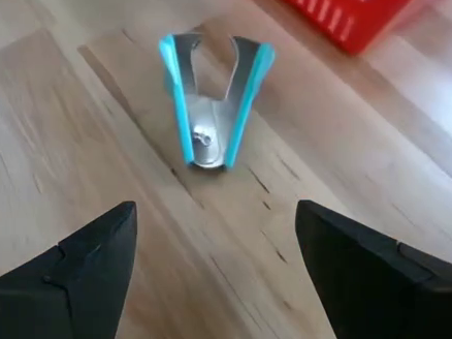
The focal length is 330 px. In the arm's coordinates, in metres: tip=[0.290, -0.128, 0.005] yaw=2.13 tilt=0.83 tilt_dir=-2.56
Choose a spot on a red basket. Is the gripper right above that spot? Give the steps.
Red basket: pixel (354, 1)
Spot straight below the gripper: (218, 230)
Error right in the image ≈ 0.057 m
Error up in the image ≈ 0.086 m
Image right, in the arm's axes = (cos(yaw), sin(yaw)) = (cos(2.13), sin(2.13)) = (-0.531, 0.848)
Image up, in the arm's axes = (-sin(yaw), cos(yaw)) = (-0.848, -0.531)
Move = error right · image right + error up · image up = 0.057 · (-0.531, 0.848) + 0.086 · (-0.848, -0.531) = (-0.103, 0.003) m
New position = tip + move = (0.290, -0.128) + (-0.103, 0.003) = (0.187, -0.125) m
Length of the move = √((-0.103)² + 0.003²) = 0.103 m
Lined up (within 0.02 m)? 0.103 ≥ 0.02, so no
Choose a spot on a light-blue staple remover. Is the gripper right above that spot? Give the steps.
Light-blue staple remover: pixel (212, 119)
Spot straight below the gripper: (218, 230)
Error right in the image ≈ -0.001 m
Error up in the image ≈ 0.041 m
Image right, in the arm's axes = (cos(yaw), sin(yaw)) = (cos(2.13), sin(2.13)) = (-0.531, 0.848)
Image up, in the arm's axes = (-sin(yaw), cos(yaw)) = (-0.848, -0.531)
Move = error right · image right + error up · image up = -0.001 · (-0.531, 0.848) + 0.041 · (-0.848, -0.531) = (-0.034, -0.023) m
New position = tip + move = (0.290, -0.128) + (-0.034, -0.023) = (0.256, -0.151) m
Length of the move = √((-0.034)² + (-0.023)²) = 0.041 m
Lined up (within 0.02 m)? 0.041 ≥ 0.02, so no
